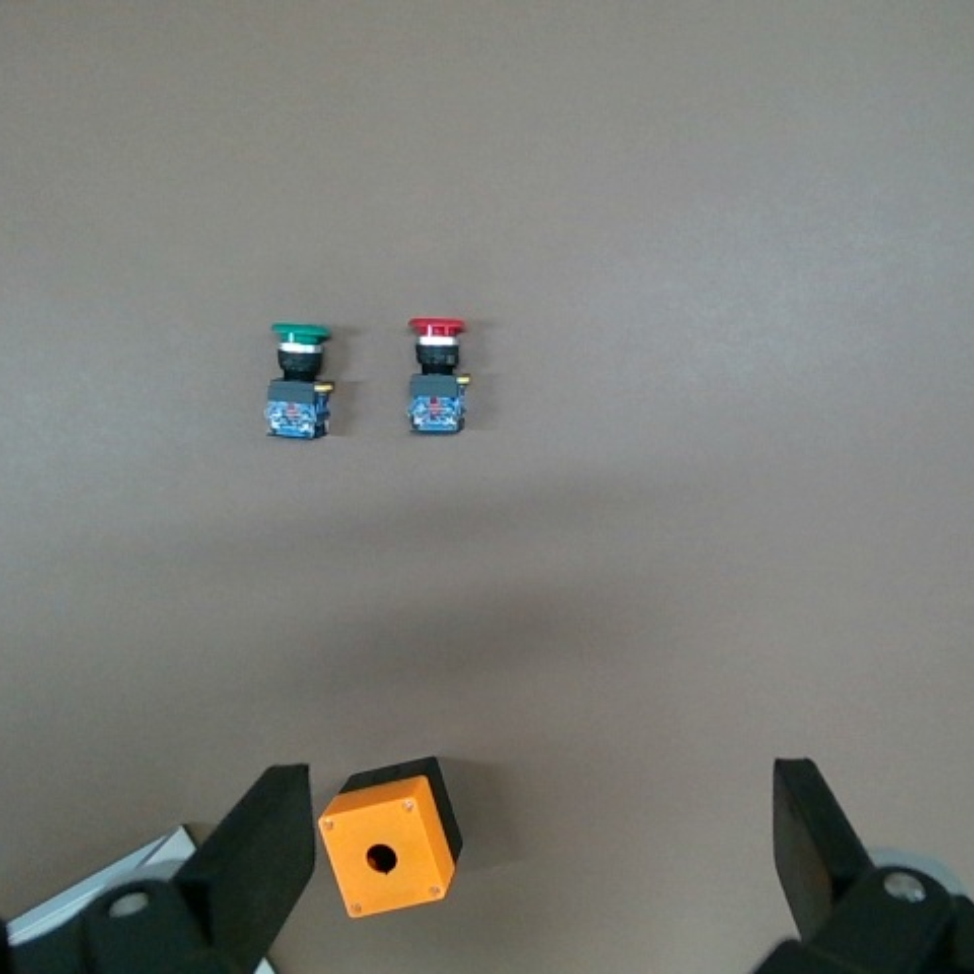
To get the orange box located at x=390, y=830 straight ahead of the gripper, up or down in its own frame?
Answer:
Down.
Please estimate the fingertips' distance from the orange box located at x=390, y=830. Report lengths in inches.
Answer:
About 17 in.
